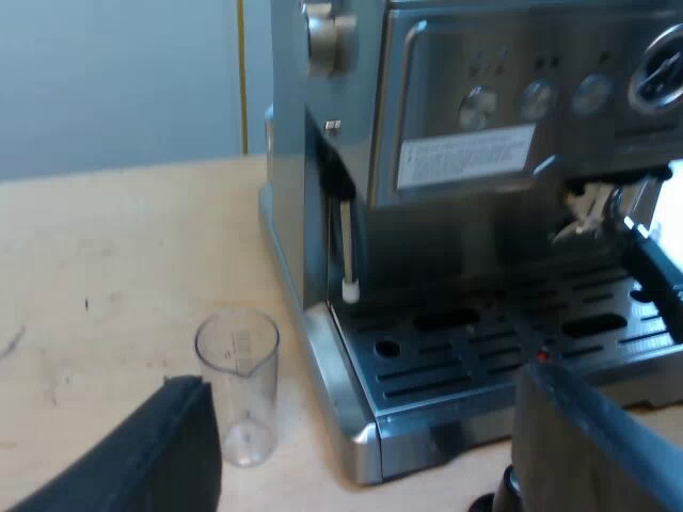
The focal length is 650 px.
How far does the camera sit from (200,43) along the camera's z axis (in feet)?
3.405

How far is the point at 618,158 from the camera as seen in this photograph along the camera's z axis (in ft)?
1.137

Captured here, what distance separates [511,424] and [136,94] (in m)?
0.849

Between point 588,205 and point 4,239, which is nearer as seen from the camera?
point 588,205

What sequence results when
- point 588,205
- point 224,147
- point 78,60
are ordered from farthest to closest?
point 224,147 → point 78,60 → point 588,205

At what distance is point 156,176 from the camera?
2.347 ft

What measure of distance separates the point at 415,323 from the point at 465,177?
191 mm

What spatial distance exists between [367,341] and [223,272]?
0.191m

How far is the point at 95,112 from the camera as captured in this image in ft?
3.443

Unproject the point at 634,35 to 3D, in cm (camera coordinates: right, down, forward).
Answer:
(13.0, -10.8, 29.8)

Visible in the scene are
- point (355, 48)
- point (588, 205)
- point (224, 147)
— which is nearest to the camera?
point (355, 48)

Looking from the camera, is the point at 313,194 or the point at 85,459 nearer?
the point at 85,459

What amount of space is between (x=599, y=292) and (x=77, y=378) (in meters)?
0.421

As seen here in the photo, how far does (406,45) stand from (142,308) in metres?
0.382

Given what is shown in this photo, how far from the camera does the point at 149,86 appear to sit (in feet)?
3.457

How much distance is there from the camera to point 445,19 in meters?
0.266

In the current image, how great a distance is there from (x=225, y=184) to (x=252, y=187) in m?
0.030

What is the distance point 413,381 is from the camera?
451mm

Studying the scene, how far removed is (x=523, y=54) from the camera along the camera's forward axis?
0.941 ft

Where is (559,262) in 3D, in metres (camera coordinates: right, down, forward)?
(0.179, -0.008, 0.555)

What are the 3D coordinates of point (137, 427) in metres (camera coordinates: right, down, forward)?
(-0.031, 0.022, 0.094)

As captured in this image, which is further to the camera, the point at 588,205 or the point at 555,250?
the point at 555,250

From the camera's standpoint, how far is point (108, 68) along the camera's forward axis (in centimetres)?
101.4
